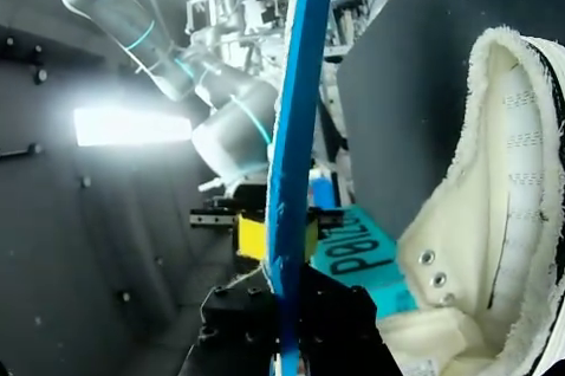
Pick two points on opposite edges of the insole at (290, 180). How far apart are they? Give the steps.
Actual size ≈ 1.2 cm
Edge pixels: (268, 178), (308, 182)
Size in the image = sqrt((308 - 268)^2 + (182 - 178)^2) = 40 px
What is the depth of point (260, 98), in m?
0.372
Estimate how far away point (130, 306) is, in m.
2.049
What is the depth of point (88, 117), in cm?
139.4
